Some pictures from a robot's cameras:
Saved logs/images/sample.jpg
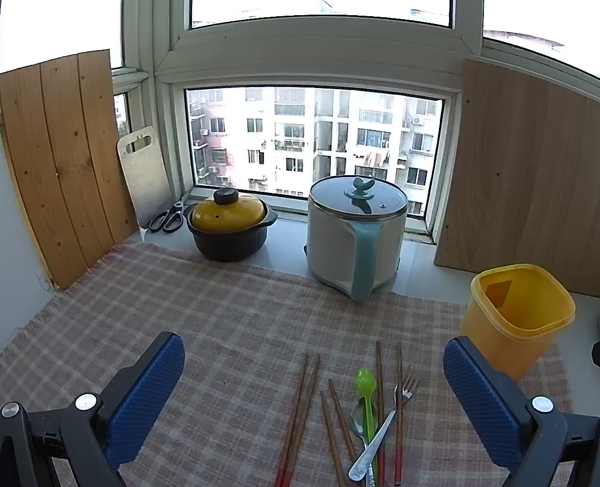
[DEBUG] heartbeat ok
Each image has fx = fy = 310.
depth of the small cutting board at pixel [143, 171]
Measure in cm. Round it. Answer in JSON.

{"result_cm": 69}

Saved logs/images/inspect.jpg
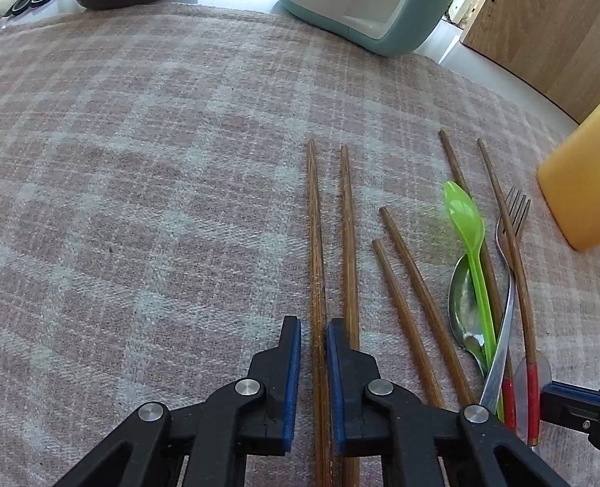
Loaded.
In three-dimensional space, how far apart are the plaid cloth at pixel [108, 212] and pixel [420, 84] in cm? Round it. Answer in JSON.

{"result_cm": 25}

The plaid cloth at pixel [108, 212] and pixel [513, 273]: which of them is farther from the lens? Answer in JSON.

{"result": "pixel [513, 273]"}

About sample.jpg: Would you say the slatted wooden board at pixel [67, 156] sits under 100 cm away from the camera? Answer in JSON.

{"result": true}

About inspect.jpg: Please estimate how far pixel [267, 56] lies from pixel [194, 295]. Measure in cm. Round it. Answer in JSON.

{"result_cm": 18}

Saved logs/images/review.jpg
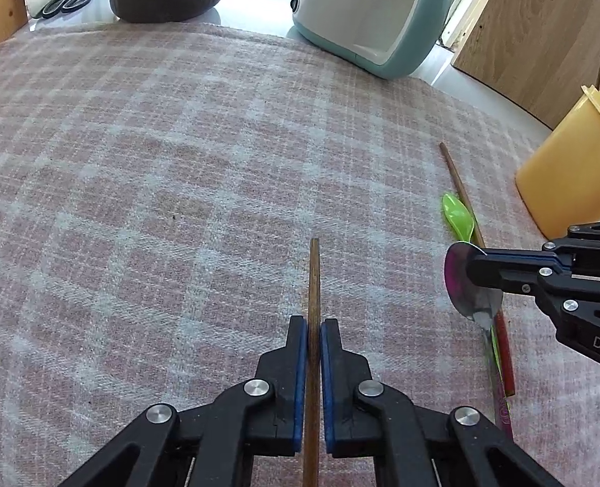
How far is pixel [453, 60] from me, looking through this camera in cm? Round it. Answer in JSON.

{"result_cm": 38}

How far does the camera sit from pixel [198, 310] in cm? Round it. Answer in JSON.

{"result_cm": 15}

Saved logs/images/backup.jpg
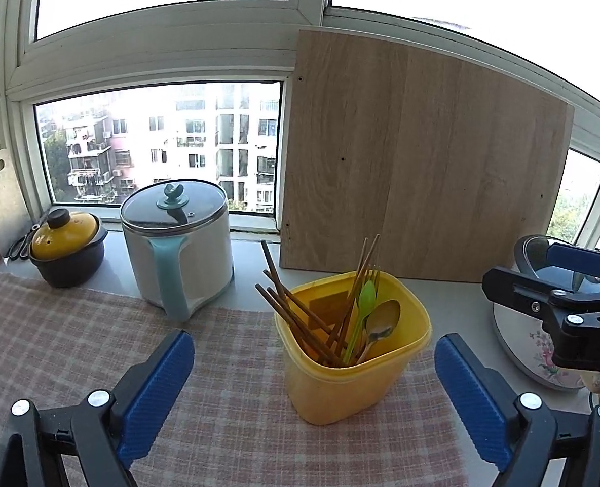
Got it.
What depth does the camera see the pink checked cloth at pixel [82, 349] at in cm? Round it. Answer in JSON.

{"result_cm": 36}

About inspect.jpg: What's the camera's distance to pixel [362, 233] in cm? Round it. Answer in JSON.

{"result_cm": 16}

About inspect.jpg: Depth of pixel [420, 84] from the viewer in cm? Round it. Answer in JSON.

{"result_cm": 23}

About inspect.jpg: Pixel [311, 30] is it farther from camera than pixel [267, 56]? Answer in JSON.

{"result": true}

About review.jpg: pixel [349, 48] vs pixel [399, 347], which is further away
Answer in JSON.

{"result": "pixel [349, 48]"}

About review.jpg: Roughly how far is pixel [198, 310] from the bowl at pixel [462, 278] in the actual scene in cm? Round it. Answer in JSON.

{"result_cm": 15}

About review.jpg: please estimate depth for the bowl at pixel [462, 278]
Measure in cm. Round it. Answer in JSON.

{"result_cm": 16}

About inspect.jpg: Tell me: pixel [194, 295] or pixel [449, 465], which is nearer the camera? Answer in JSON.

{"result": "pixel [449, 465]"}

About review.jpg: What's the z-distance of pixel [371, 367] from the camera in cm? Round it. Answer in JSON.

{"result_cm": 16}

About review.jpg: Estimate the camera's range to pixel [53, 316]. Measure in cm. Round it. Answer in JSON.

{"result_cm": 13}

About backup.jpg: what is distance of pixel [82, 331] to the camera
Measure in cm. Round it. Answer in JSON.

{"result_cm": 39}

